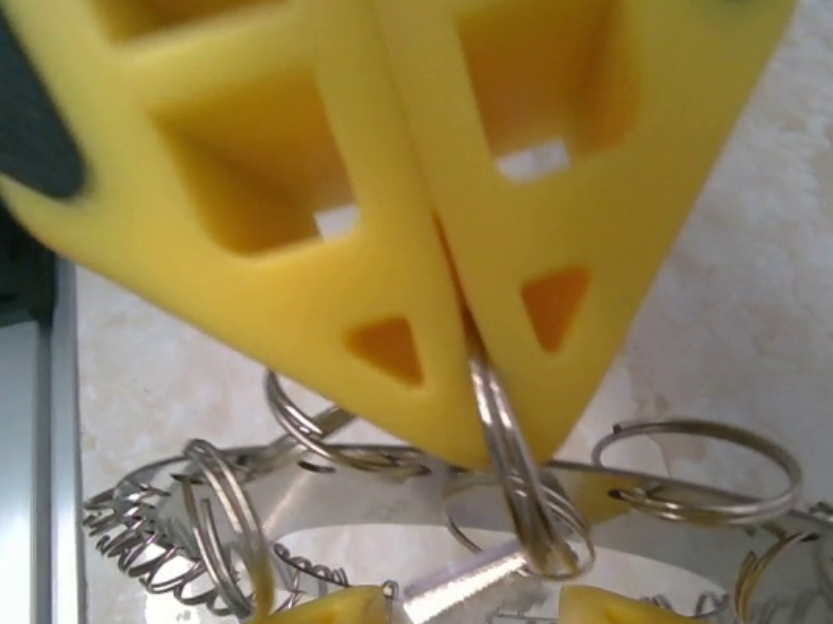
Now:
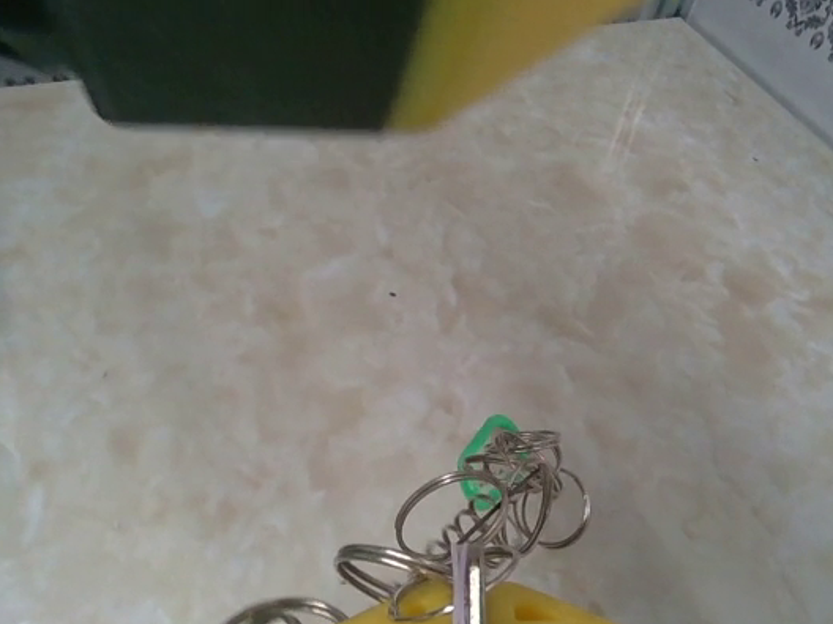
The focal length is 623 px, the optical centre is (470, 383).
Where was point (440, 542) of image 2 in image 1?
hidden
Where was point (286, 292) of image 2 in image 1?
hidden
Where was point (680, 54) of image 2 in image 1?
out of view
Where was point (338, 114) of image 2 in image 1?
moved
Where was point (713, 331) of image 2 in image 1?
[808, 178]
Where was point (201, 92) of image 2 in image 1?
moved
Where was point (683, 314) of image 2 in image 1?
[778, 161]
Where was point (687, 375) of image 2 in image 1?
[774, 215]
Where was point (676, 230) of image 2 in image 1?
[779, 85]
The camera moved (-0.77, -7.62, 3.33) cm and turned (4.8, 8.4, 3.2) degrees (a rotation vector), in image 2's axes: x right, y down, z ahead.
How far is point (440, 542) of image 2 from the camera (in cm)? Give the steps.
Match in image 1: hidden, so can't triangulate
Estimated depth ≈ 29.5 cm
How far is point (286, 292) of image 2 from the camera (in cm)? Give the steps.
Match in image 1: hidden, so can't triangulate
Estimated depth ≈ 37.8 cm
